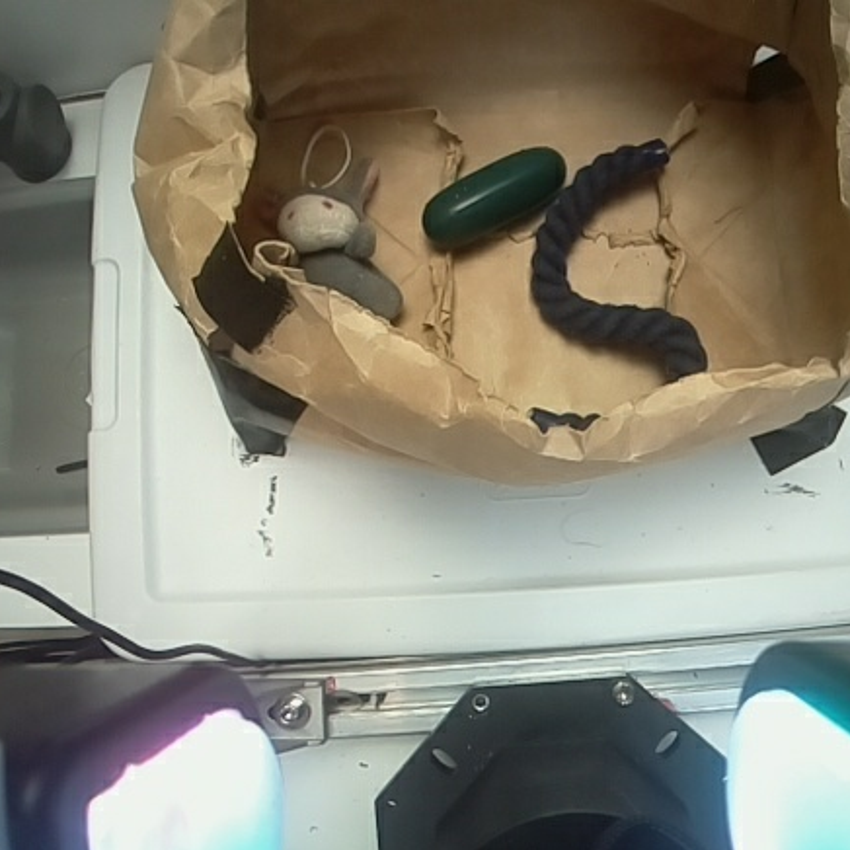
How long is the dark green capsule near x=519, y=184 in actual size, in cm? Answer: 6.9 cm
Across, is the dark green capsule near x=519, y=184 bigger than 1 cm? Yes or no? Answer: yes
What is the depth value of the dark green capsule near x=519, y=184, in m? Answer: 0.275 m
